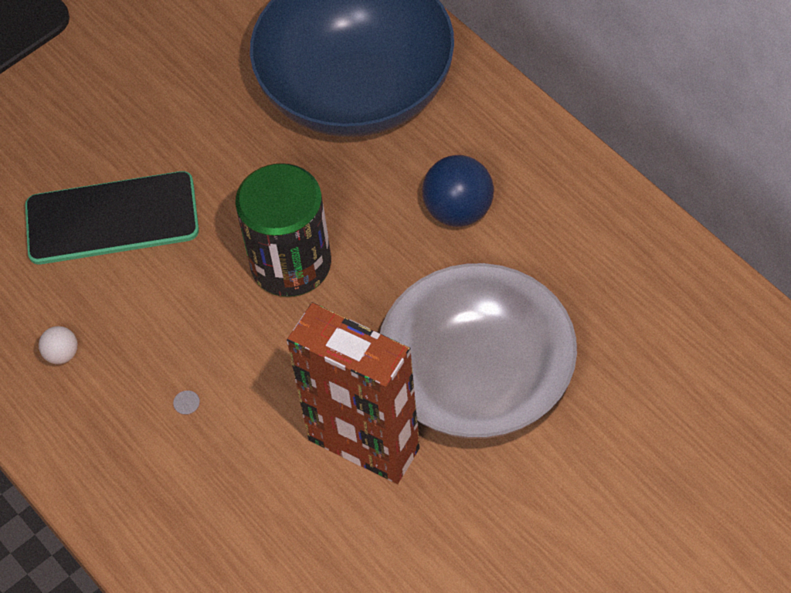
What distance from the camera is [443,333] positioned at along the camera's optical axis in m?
1.53

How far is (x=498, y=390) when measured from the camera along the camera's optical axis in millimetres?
1497

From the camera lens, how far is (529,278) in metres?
1.51

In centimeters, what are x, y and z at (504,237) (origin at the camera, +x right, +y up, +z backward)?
(9.9, 5.4, -158.1)

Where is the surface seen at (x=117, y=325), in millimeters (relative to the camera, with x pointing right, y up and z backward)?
(-249, -26, -1555)

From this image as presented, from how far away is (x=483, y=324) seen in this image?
1.53 metres

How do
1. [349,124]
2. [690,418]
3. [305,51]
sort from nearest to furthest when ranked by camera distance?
[690,418] < [349,124] < [305,51]

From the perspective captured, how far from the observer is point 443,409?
4.879ft

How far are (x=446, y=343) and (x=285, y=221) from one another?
18.1 centimetres

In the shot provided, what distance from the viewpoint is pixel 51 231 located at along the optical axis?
160.1cm

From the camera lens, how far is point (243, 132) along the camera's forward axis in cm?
165.8

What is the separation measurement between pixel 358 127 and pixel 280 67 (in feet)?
0.44

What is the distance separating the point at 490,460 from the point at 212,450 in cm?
23.7

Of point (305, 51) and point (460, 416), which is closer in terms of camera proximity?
point (460, 416)

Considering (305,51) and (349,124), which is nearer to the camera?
(349,124)

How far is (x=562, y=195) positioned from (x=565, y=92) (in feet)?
1.74

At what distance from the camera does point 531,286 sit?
4.952ft

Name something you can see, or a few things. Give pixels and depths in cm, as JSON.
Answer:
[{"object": "can", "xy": [284, 229], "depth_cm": 146.8}, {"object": "phone", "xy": [111, 217], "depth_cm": 160.6}]
